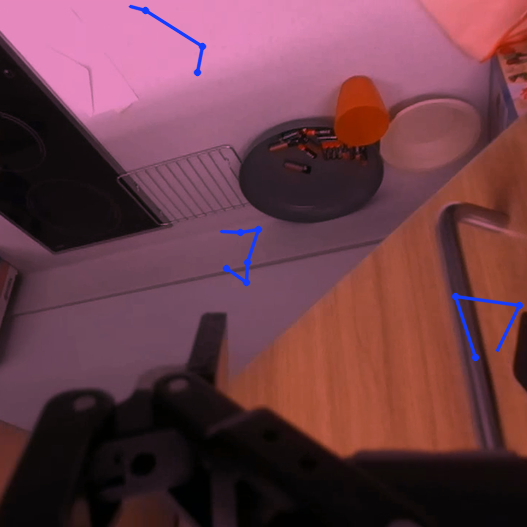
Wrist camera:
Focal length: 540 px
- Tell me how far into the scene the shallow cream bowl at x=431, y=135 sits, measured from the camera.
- 89.1 cm
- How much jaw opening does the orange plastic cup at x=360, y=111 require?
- 7.3 cm
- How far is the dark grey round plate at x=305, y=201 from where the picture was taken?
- 100.9 cm
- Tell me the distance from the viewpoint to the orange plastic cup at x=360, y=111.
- 75.3 cm
